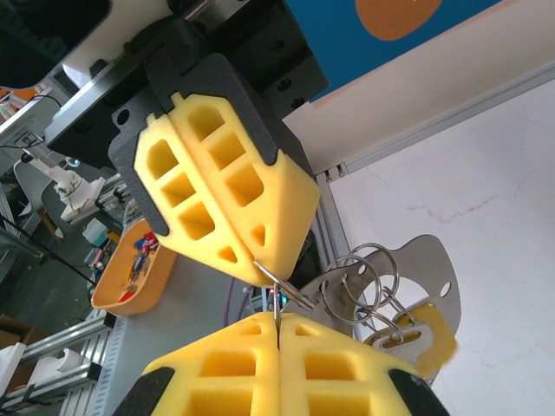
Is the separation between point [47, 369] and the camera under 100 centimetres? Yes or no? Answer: yes
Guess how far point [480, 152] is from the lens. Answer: 57.2 centimetres
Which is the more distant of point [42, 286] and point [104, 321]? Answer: point [42, 286]
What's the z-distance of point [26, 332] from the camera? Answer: 220.0 centimetres
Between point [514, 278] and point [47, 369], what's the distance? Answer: 92.7 centimetres
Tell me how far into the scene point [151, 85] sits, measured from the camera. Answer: 11.1 centimetres
